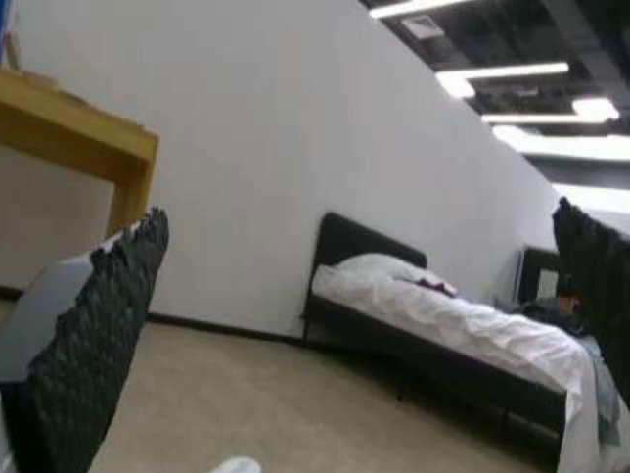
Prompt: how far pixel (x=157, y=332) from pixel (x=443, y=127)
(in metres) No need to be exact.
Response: Pixel (x=157, y=332) and pixel (x=443, y=127) sit about 3.18 metres from each other.

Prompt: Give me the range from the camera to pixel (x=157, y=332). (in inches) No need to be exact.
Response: Pixel (x=157, y=332) is at a depth of 105 inches.

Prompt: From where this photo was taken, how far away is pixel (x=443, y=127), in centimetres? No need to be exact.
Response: The z-distance from the camera to pixel (x=443, y=127) is 466 centimetres.

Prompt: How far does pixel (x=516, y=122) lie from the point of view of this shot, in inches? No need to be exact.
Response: Pixel (x=516, y=122) appears at a camera distance of 344 inches.

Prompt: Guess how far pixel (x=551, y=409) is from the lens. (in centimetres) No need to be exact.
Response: Relative to the camera, pixel (x=551, y=409) sits at a depth of 232 centimetres.

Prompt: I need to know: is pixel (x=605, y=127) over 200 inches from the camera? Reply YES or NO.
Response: YES.

